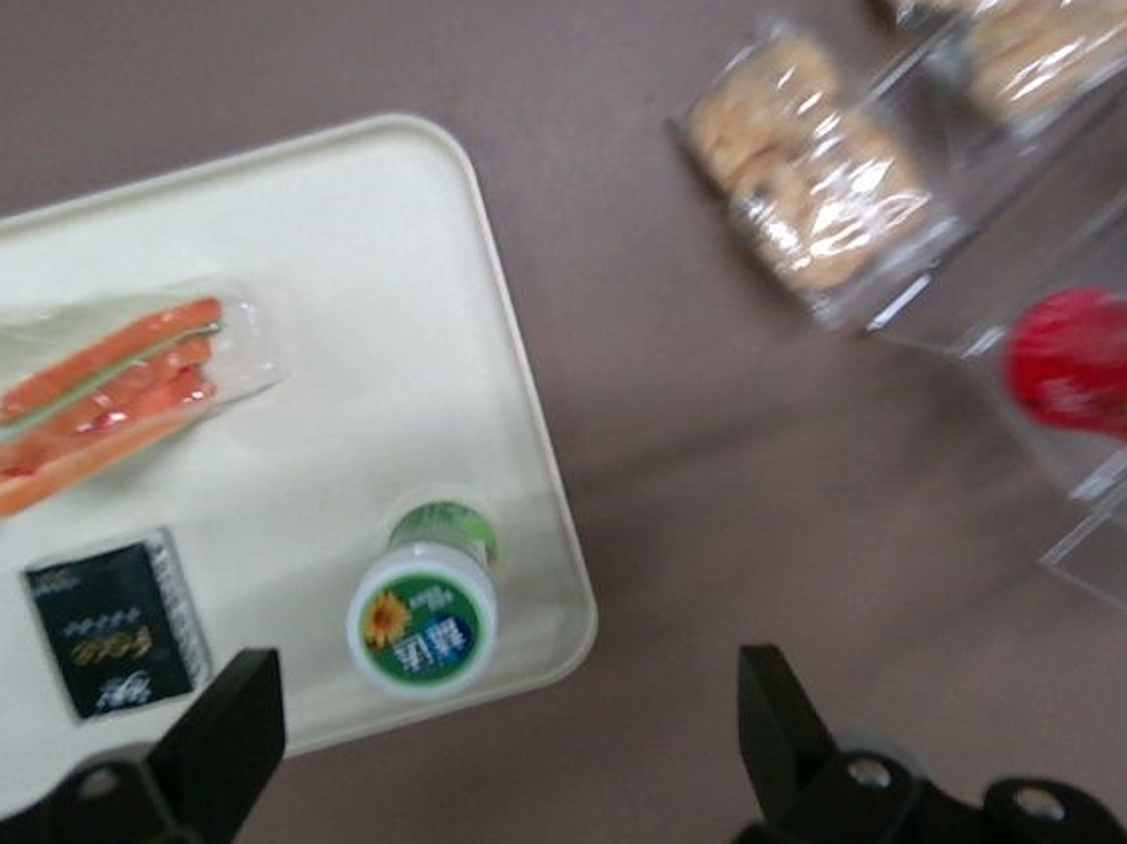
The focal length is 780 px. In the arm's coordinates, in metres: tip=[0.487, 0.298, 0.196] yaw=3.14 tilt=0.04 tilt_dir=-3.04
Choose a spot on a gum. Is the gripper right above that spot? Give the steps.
Gum: pixel (423, 616)
Going straight down, the gripper lands at: (530, 449)
Offset right in the picture: about -0.037 m
Offset up in the picture: about -0.037 m
Picture right, in the arm's axes = (cos(yaw), sin(yaw)) = (cos(3.14), sin(3.14)) = (-1.000, 0.002)
Picture up, in the arm's axes = (-sin(yaw), cos(yaw)) = (-0.002, -1.000)
Move = offset right * picture right + offset up * picture up = -0.037 * (-1.000, 0.002) + (-0.037) * (-0.002, -1.000) = (0.037, 0.037) m
Goal = tip + move = (0.487, 0.298) + (0.037, 0.037) = (0.524, 0.335) m
Length of the move = sqrt(0.037^2 + 0.037^2) = 0.052 m
Lined up (within 0.02 m)? 0.052 >= 0.02, so no
